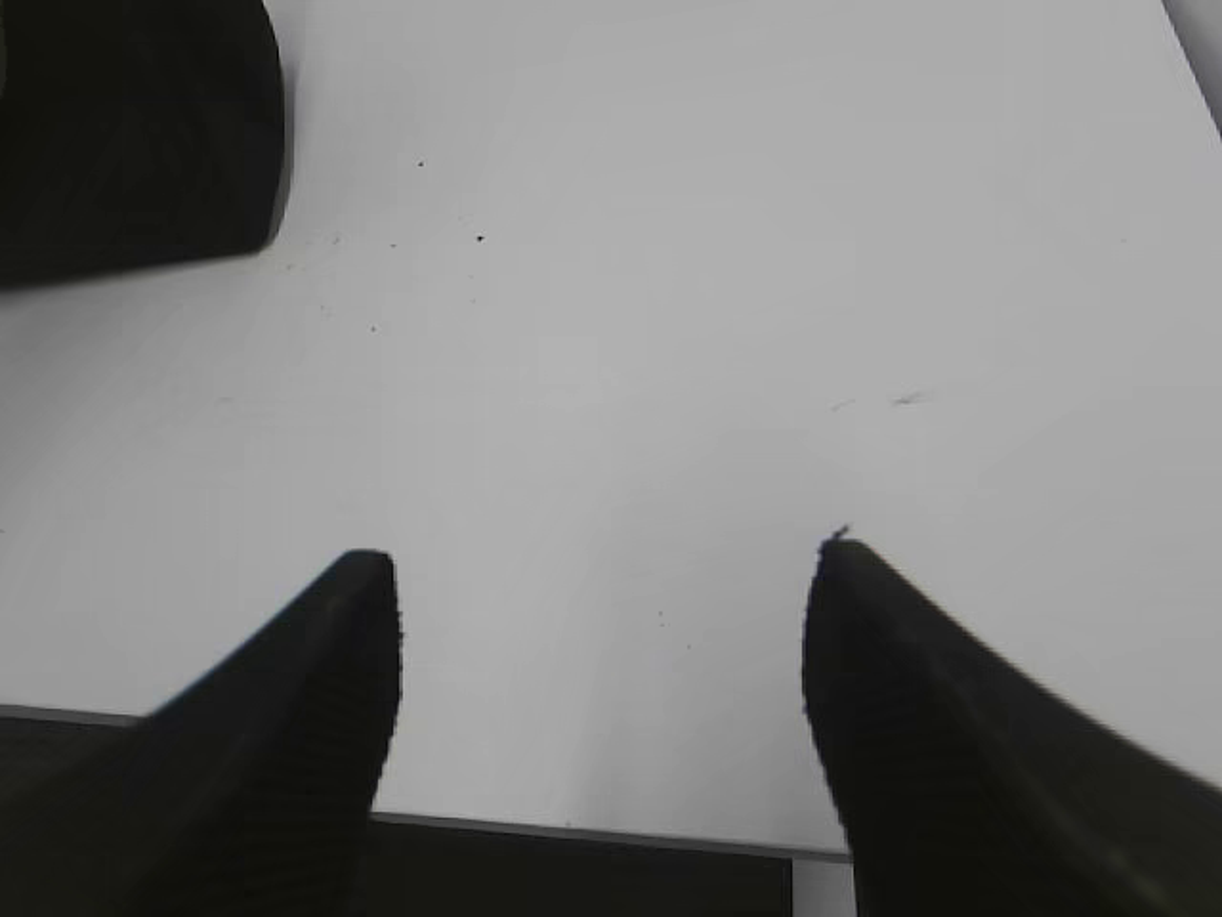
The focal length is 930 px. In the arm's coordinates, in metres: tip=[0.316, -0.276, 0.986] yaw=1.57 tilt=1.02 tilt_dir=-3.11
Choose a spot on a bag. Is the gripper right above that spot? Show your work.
Bag: at (136, 125)
Spot straight below the gripper: (628, 882)
Error right in the picture ≈ -0.199 m
Error up in the picture ≈ 0.284 m
Picture right, in the arm's axes = (cos(yaw), sin(yaw)) = (cos(1.57), sin(1.57)) = (0.001, 1.000)
Picture up, in the arm's axes = (-sin(yaw), cos(yaw)) = (-1.000, 0.001)
Move = error right × picture right + error up × picture up = -0.199 × (0.001, 1.000) + 0.284 × (-1.000, 0.001) = (-0.284, -0.199) m
Goal = tip + move = (0.316, -0.276) + (-0.284, -0.199) = (0.032, -0.475) m
Distance to move = √((-0.284)² + (-0.199)²) = 0.347 m
Lined up (within 0.02 m)? 0.347 ≥ 0.02, so no
